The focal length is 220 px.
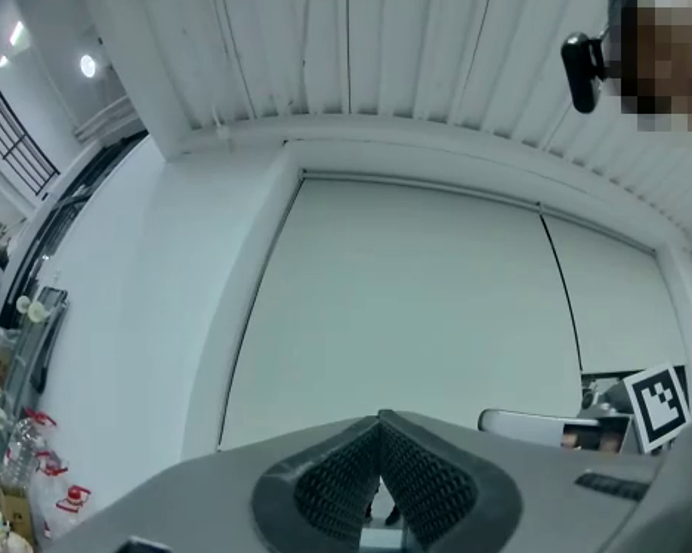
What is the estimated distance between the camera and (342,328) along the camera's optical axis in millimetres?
911

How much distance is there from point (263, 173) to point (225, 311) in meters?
0.798

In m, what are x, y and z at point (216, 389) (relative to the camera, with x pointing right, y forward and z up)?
(-0.526, 0.763, -0.429)

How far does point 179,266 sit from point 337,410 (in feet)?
3.053

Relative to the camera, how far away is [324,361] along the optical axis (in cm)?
84.8

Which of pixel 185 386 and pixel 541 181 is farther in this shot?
pixel 541 181

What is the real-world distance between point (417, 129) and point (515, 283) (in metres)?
1.052

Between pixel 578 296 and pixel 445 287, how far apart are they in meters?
0.838

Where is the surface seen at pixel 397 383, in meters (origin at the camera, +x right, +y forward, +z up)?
(0.190, 0.771, -0.410)

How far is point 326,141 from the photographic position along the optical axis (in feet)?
4.306

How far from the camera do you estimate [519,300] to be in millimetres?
884

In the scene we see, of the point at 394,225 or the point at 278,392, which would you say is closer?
the point at 278,392

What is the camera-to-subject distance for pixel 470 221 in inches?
45.67

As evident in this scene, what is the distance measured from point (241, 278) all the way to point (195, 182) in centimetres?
84.4

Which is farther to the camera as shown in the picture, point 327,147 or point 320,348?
point 327,147

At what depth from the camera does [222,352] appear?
2.696 ft

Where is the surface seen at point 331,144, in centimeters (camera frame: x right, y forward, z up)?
(-10.1, 132.2, 82.7)

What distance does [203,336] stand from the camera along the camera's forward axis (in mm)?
741

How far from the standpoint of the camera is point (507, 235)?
109.1 centimetres

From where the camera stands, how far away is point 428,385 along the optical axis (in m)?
0.752

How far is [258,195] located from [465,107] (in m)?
1.310
